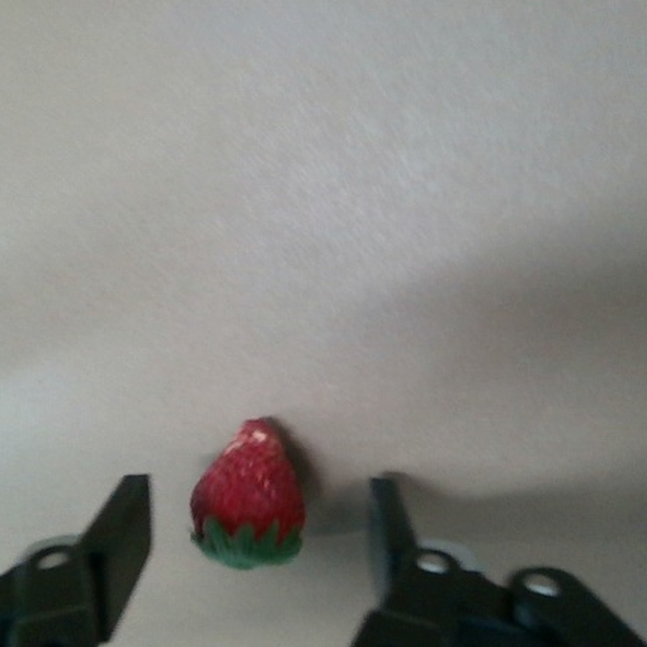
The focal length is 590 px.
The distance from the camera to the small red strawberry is 15 cm.
